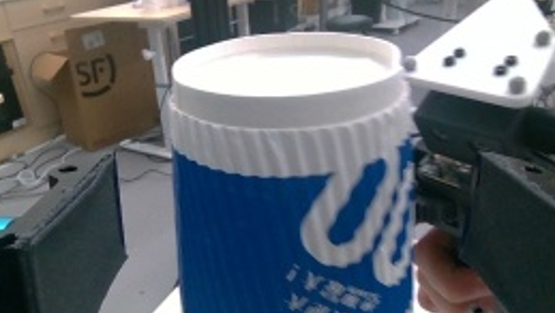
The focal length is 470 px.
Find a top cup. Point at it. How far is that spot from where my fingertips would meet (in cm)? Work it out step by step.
Where the fingertips would meet: at (292, 206), depth ≈ 11.4 cm
Top cup: at (292, 230), depth ≈ 10.2 cm
Forward = object depth - fingertip depth = 10.2 - 11.4 = -1.2 cm
Right of the fingertips ≈ -0.1 cm
Down from the fingertips ≈ 0.5 cm
Straight-line distance = √(forward² + right² + down²) = √((-1.2)² + (-0.1)² + 0.5²) = 1.3 cm
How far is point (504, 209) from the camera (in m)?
0.09
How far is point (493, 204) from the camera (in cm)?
9.5
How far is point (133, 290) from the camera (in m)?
1.60
